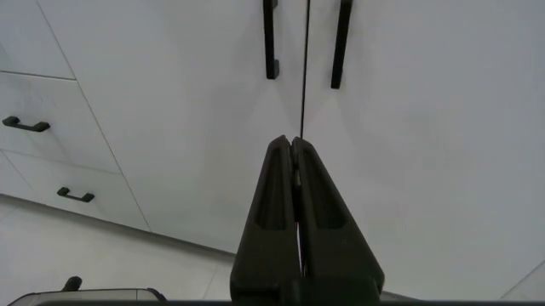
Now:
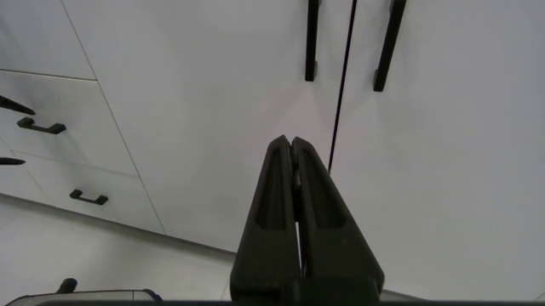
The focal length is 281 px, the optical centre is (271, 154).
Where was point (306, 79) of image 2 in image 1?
[268, 77]
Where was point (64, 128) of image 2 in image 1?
[48, 127]
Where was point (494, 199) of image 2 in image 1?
[457, 195]
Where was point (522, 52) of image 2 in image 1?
[467, 51]
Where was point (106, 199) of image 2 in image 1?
[92, 196]
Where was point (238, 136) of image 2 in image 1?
[211, 134]
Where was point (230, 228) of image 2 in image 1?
[211, 225]
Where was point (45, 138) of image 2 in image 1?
[30, 136]
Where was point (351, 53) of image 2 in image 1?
[309, 52]
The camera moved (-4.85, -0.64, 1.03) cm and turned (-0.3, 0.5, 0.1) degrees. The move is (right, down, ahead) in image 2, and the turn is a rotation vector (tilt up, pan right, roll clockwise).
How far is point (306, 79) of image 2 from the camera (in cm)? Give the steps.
Match in image 1: (268, 77)
Lens distortion: small
Corrected for the turn = (268, 77) rotated by (0.3, -0.5, -0.1) degrees = (265, 75)
Shift in x = 265 - 306 = -41 px
Pixels from centre = 265 - 271 = -6 px
Depth = (focal length · move right - pixels from centre · move ahead) / shift = (281 · (-4.85) - (-6) · 1.03) / (-41) = (-1362.85 - (-6.18)) / (-41) = -1356.67 / (-41) = 33.1 cm
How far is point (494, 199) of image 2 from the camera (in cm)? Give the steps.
Match in image 1: (457, 195)
Lens distortion: small
Corrected for the turn = (457, 195) rotated by (0.3, -0.5, -0.1) degrees = (453, 193)
Shift in x = 453 - 494 = -41 px
Pixels from centre = 453 - 271 = 182 px
Depth = (focal length · move right - pixels from centre · move ahead) / shift = (281 · (-4.85) - 182 · 1.03) / (-41) = (-1362.85 - 187.46) / (-41) = -1550.31 / (-41) = 37.8 cm
